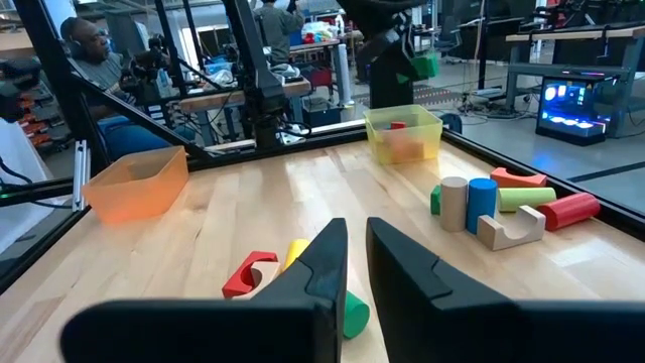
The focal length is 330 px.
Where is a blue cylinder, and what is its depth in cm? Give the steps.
Position in the image: (482, 187)
Opposite edges: (468, 205), (495, 207)
Size in the image = √((495 − 468)² + (207 − 205)²) = 27 px
True size ≈ 2.8 cm
Distance = focal length × true size ÷ size in the image = 330 × 2.8 ÷ 27 = 34.2 cm
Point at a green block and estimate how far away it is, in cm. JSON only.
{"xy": [435, 197], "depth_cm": 43.0}
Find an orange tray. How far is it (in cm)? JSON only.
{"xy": [131, 193], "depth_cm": 52.5}
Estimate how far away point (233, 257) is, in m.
0.408
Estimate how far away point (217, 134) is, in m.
2.167
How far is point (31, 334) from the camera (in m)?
0.330
